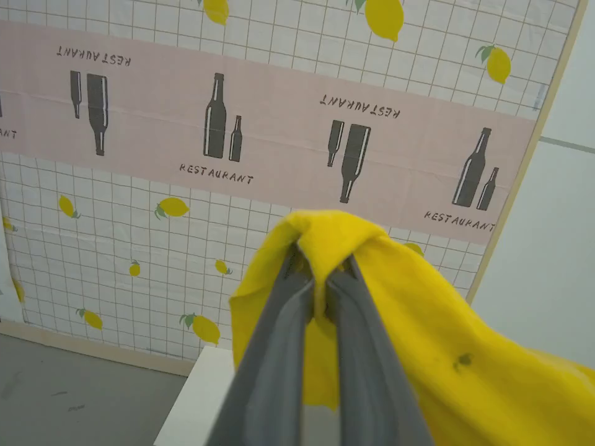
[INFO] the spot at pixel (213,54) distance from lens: 62.3 cm
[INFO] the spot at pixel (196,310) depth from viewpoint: 85.7 cm
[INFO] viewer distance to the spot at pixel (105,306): 87.8 cm
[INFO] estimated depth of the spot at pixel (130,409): 83.1 cm
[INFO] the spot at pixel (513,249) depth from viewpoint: 91.0 cm
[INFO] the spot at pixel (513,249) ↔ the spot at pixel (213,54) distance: 99.4 cm
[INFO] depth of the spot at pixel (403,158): 67.5 cm
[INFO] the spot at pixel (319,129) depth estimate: 66.3 cm
